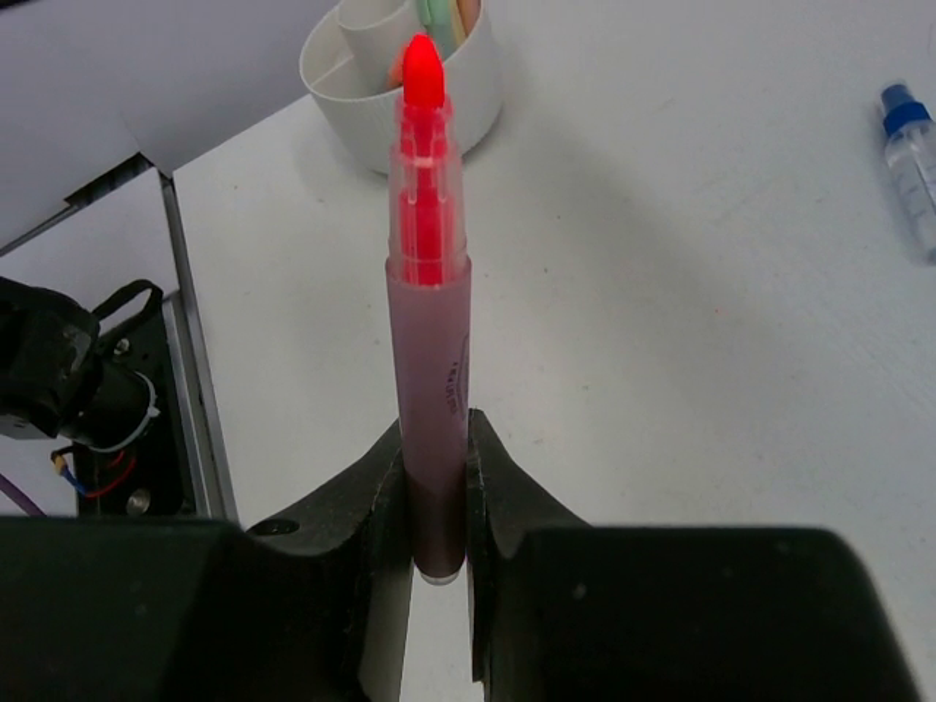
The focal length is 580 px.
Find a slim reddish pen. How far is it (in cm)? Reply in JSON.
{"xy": [427, 262], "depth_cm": 7.0}
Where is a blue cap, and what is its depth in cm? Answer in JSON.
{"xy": [901, 110], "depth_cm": 35.5}
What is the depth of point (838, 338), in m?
0.327
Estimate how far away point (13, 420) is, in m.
0.346
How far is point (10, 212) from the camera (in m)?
0.603
